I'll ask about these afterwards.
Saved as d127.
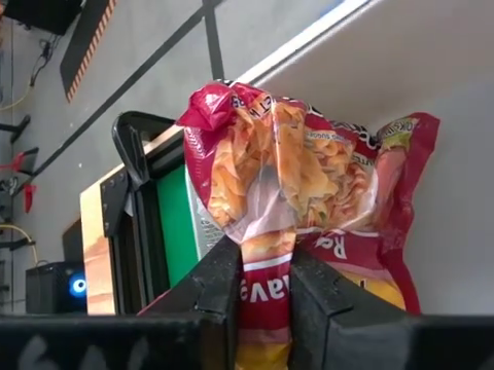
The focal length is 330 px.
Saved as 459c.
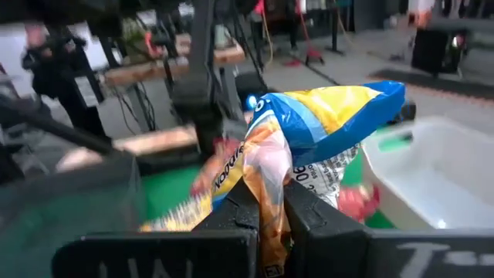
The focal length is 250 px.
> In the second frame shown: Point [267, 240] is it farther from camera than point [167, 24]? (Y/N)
N
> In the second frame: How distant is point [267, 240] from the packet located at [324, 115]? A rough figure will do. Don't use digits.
Five centimetres
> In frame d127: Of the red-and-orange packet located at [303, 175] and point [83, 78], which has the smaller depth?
The red-and-orange packet located at [303, 175]
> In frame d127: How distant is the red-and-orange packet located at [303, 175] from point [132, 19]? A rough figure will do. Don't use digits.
Two hundred twenty-six centimetres
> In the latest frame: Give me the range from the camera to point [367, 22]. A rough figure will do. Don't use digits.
Four hundred sixty centimetres
